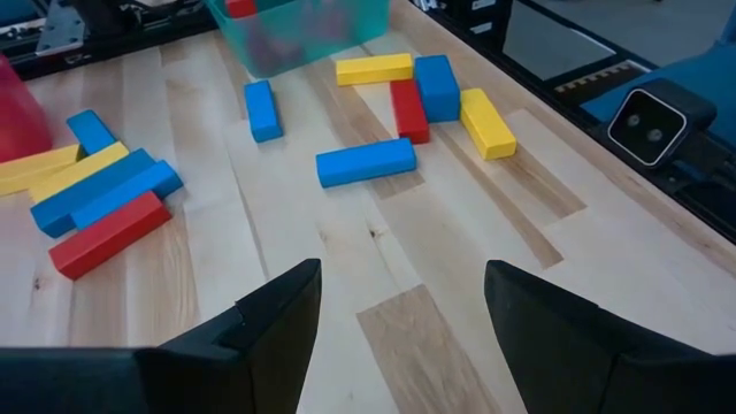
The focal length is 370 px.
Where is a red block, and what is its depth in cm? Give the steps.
Pixel: (83, 252)
Endpoints: (101, 221), (119, 251)
Size in the image = sqrt((119 - 101)^2 + (251 - 221)^2) = 35 px
True size ≈ 2.5 cm
Distance from the camera = focal length * true size / size in the image = 370 * 2.5 / 35 = 26.4 cm
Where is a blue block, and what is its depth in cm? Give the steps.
Pixel: (376, 160)
Endpoints: (317, 172), (414, 152)
Size in the image = sqrt((414 - 317)^2 + (172 - 152)^2) = 99 px
True size ≈ 7.5 cm
Distance from the camera = focal length * true size / size in the image = 370 * 7.5 / 99 = 28.0 cm
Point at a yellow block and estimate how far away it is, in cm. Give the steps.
Pixel: (495, 139)
Endpoints: (469, 133), (499, 116)
Size in the image = sqrt((499 - 469)^2 + (133 - 116)^2) = 34 px
True size ≈ 2.8 cm
Distance from the camera = focal length * true size / size in the image = 370 * 2.8 / 34 = 30.5 cm
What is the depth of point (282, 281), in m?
0.09
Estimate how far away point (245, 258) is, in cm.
25.4
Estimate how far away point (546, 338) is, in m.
0.07
